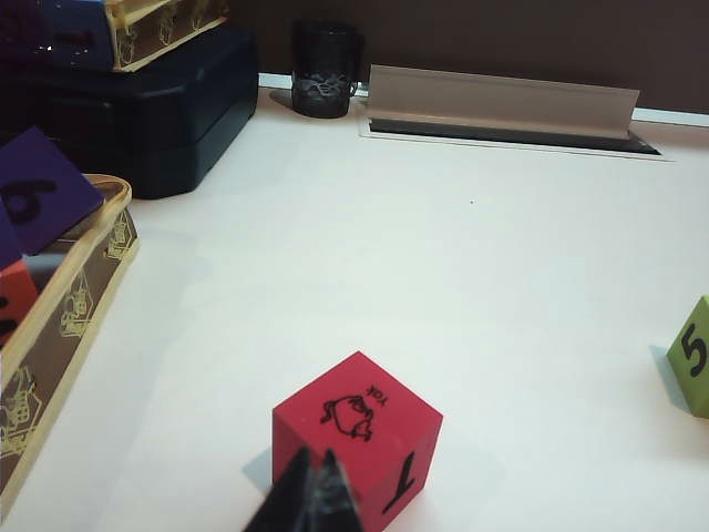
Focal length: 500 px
Question: camera to the red block at (356,410) distance pls
Answer: 20.3 centimetres

Question: Along the tool's pointing axis, how far past the tip is the green block at (688,355)?
Answer: 17.7 centimetres

Question: Side offset from my fingertips to the green block at (688,355)?
Answer: 20.2 centimetres right

